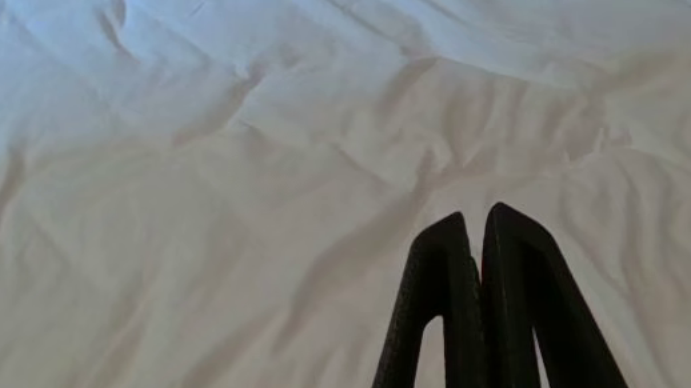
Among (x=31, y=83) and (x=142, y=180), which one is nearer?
(x=142, y=180)

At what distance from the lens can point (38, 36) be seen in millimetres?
834

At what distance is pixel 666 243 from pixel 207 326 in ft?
0.993

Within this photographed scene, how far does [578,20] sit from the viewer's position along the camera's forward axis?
2.636 ft

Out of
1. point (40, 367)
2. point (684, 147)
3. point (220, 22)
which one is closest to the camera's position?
point (40, 367)

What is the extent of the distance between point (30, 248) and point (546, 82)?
426 mm

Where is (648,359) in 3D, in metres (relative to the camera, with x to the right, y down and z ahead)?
(0.177, 0.096, 0.480)

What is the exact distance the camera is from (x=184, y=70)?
2.527ft

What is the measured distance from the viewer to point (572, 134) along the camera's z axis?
663 mm

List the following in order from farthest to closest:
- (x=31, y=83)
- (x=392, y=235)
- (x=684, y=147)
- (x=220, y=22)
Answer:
(x=220, y=22) > (x=31, y=83) > (x=684, y=147) > (x=392, y=235)

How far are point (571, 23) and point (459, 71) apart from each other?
0.136 metres

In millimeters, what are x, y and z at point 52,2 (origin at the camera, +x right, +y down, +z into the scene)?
(-287, -188, 886)

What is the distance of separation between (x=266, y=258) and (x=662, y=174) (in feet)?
0.963

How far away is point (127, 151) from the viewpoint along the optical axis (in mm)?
678

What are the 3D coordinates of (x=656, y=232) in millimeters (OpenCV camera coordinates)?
(211, 26, 565)

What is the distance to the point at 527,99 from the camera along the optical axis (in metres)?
0.706

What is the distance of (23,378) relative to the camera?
0.508 metres

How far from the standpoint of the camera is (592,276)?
53.1 cm

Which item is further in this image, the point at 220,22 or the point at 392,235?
the point at 220,22

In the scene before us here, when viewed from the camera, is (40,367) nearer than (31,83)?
Yes

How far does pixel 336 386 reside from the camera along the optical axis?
47.9cm

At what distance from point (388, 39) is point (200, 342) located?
37.9cm
